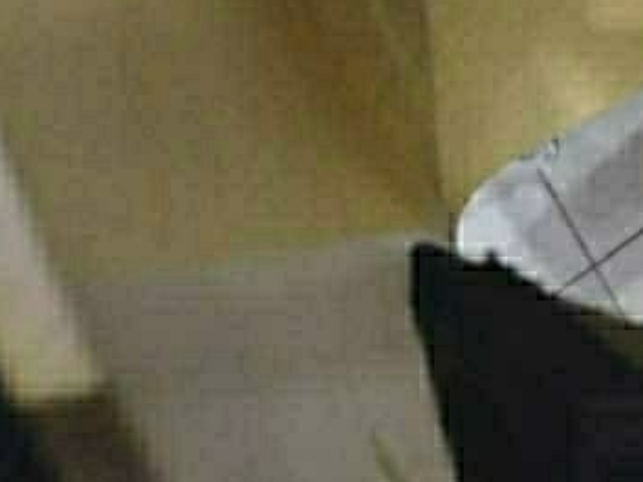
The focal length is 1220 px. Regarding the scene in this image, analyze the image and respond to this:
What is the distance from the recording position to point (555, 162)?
3.504ft

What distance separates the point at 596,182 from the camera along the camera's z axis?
1096 mm

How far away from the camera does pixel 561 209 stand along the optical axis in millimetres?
1099

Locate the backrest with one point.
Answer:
(162, 33)

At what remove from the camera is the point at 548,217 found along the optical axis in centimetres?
109.8
